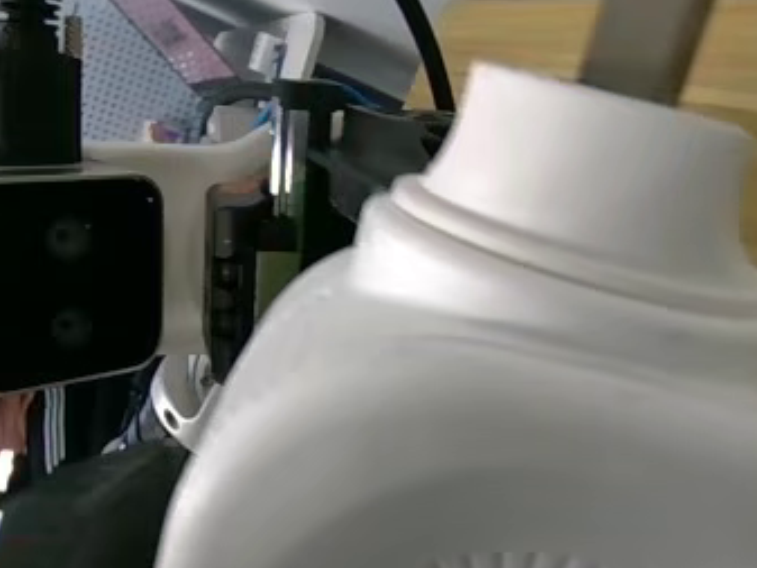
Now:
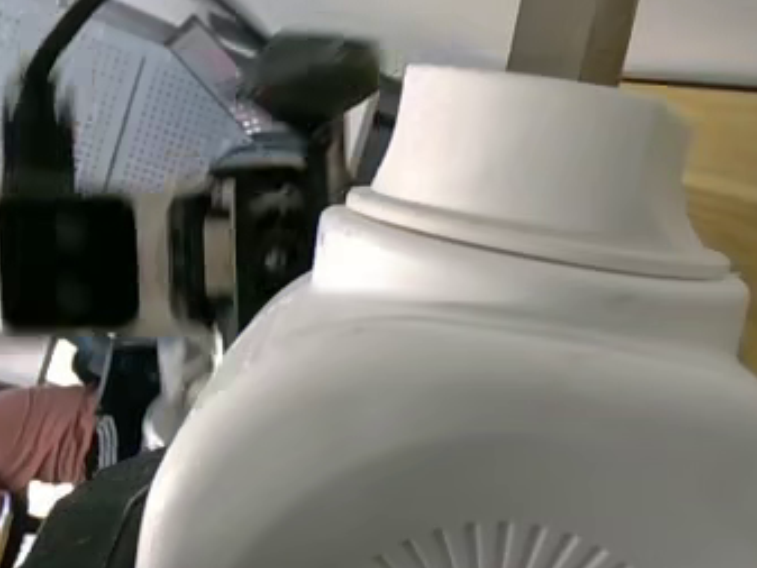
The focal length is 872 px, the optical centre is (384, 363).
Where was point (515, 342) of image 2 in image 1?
moved
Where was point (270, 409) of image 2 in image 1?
moved
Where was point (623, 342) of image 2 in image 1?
moved
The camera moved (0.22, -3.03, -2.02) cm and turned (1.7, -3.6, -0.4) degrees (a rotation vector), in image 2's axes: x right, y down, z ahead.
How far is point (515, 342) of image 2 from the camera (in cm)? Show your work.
Match in image 1: it moved, so can't triangulate
Depth ≈ 6.4 cm
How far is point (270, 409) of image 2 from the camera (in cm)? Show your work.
Match in image 1: it moved, so can't triangulate
Depth ≈ 6.4 cm
